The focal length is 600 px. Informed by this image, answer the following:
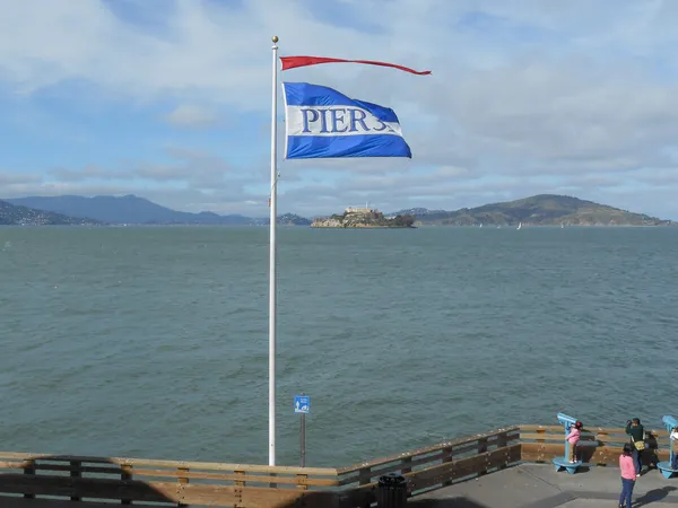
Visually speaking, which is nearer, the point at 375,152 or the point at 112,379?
the point at 375,152

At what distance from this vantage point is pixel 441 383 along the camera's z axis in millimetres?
34562

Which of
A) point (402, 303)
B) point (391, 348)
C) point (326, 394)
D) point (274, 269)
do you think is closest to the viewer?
point (274, 269)

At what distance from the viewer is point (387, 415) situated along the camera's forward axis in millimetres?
28766

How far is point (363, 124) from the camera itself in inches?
566

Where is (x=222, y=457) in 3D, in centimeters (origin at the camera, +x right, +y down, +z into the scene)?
(-471, 822, 2406)

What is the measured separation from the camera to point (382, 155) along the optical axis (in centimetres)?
1438

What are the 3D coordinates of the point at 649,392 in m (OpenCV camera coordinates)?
(17.08, 7.62, 32.88)

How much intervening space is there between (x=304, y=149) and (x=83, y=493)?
365 inches

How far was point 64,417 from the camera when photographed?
28.6 metres

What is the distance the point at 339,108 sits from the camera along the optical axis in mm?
14312

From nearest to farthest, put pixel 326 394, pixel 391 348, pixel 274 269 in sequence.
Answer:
pixel 274 269 < pixel 326 394 < pixel 391 348

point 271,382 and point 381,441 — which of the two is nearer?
point 271,382

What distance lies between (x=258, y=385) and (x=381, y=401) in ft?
24.1

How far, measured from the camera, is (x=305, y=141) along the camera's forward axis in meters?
14.0

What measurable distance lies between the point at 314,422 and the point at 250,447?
386cm

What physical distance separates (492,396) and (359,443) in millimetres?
9836

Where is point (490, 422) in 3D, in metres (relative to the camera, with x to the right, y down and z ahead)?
(7.17, 7.97, 28.17)

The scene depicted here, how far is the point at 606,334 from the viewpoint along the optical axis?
4900cm

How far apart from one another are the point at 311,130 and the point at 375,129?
1.59 m

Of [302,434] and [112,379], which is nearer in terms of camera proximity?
[302,434]

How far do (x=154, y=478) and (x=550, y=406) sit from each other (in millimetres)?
19440

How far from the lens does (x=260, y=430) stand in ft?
88.6
